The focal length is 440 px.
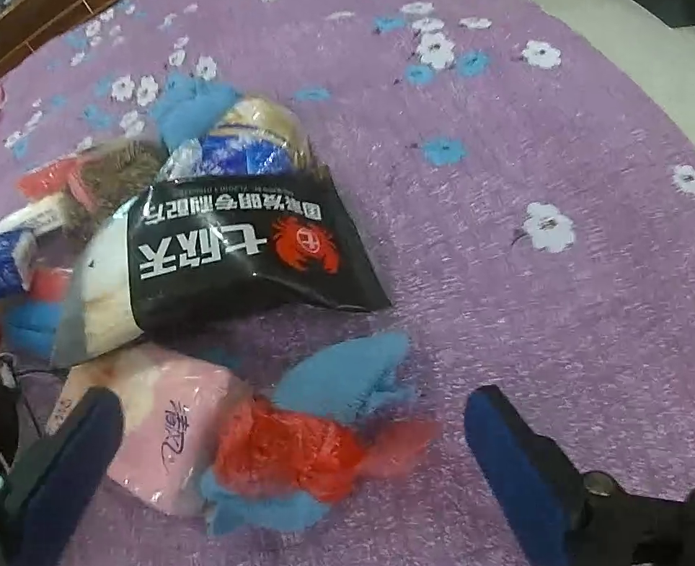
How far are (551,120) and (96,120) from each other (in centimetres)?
32.1

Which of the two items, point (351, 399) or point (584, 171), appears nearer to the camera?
point (351, 399)

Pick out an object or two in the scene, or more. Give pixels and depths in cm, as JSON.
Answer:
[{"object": "black snack bag", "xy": [236, 247], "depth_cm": 14.1}, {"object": "pink tissue pack", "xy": [164, 428], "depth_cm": 13.2}]

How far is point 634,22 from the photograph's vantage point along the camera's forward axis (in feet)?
4.056

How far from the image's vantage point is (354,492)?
5.00 inches

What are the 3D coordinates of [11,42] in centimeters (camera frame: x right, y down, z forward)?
(-81.9, -60.4, 74.9)

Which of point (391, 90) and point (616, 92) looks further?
point (391, 90)

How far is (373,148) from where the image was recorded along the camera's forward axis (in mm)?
196

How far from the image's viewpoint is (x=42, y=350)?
0.174 m

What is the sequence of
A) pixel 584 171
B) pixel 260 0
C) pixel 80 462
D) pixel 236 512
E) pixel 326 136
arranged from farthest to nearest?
pixel 260 0, pixel 326 136, pixel 584 171, pixel 236 512, pixel 80 462

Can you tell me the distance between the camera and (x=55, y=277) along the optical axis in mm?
193

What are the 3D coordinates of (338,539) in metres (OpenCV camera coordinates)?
(-0.001, 0.079, 0.120)

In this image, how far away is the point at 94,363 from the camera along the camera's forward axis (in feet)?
0.488

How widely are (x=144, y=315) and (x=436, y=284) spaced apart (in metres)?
0.101

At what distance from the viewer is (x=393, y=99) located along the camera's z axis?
21.0cm

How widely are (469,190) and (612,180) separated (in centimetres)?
6.1

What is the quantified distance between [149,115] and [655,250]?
30.7 cm

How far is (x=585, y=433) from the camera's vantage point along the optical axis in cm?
11.7
